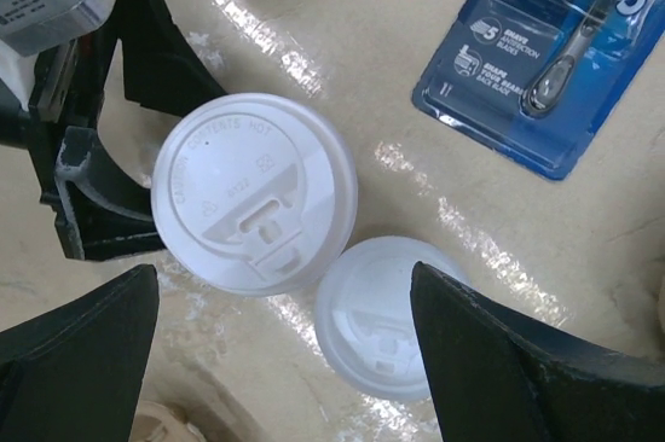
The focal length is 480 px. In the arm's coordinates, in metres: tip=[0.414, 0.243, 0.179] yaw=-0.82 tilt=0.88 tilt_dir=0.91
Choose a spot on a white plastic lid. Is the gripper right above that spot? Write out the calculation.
White plastic lid: pixel (255, 191)
Where the gripper would land: (306, 260)
Gap right in the image: about -0.021 m
Gap up in the image: about 0.029 m
Image right, in the arm's axes = (cos(yaw), sin(yaw)) = (cos(-0.82), sin(-0.82)) = (0.682, -0.731)
Image up, in the arm's axes = (-sin(yaw), cos(yaw)) = (0.731, 0.682)
Move = gap right * image right + gap up * image up = -0.021 * (0.682, -0.731) + 0.029 * (0.731, 0.682) = (0.007, 0.035) m
Target = tip + move = (0.414, 0.243) + (0.007, 0.035) = (0.421, 0.278) m
Distance to move = sqrt(0.007^2 + 0.035^2) = 0.036 m
Lined up (within 0.02 m)? 0.036 >= 0.02, so no
